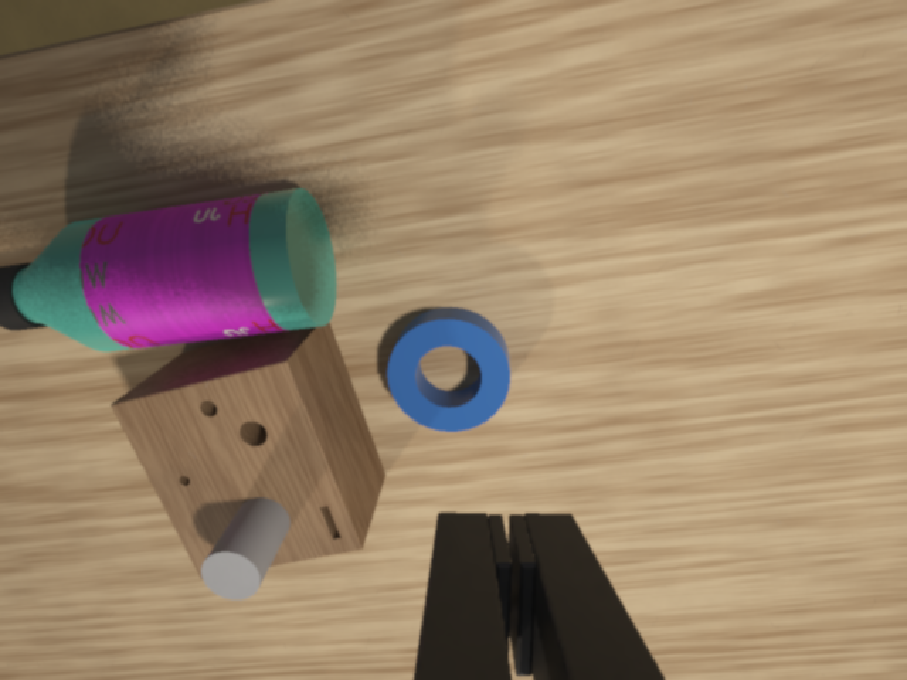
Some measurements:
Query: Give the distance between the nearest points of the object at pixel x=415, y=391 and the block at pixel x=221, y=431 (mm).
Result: 24mm
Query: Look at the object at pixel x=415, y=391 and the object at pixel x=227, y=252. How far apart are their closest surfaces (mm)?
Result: 32mm
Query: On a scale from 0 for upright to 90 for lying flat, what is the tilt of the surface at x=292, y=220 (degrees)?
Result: 1°
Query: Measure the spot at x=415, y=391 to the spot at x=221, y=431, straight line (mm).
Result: 89mm
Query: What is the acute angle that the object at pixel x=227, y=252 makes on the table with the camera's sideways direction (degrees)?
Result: 8°
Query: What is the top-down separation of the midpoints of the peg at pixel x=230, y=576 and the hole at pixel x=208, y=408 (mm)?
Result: 58mm
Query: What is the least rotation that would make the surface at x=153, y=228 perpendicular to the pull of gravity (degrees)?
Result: 53°
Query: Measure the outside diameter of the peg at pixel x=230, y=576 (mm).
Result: 24mm
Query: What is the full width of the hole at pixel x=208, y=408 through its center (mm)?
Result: 8mm
